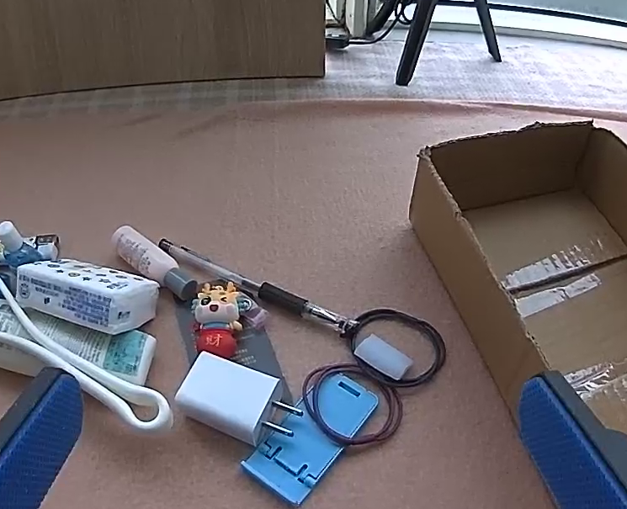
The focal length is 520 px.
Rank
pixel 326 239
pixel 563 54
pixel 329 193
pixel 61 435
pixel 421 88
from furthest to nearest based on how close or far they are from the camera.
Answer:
pixel 563 54
pixel 421 88
pixel 329 193
pixel 326 239
pixel 61 435

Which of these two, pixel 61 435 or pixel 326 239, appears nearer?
pixel 61 435

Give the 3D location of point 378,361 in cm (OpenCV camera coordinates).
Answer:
(3.7, 6.1, 29.3)

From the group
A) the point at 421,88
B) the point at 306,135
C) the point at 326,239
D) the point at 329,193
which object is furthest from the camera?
the point at 421,88

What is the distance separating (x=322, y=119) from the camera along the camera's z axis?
1.516ft

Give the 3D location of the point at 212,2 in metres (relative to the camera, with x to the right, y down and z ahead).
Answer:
(-0.099, -0.247, 0.462)

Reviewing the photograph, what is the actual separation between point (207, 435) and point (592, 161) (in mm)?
351

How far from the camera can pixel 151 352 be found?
0.289m

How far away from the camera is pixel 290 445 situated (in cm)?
26.4

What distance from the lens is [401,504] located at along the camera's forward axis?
24.7 cm

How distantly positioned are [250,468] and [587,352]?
0.721ft

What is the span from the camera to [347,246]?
364mm

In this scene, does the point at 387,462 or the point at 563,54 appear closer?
the point at 387,462

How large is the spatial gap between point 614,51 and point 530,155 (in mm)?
427

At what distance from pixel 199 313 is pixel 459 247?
0.521 feet

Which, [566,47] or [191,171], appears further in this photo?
[566,47]

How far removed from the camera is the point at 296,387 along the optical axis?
29.2cm

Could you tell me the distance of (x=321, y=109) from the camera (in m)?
0.470

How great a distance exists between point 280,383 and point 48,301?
145 millimetres

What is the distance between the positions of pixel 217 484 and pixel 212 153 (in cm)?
27.4

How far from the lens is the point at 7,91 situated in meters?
0.498

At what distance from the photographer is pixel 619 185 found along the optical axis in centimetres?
35.6

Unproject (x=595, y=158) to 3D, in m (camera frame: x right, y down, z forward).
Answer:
(0.230, -0.075, 0.375)
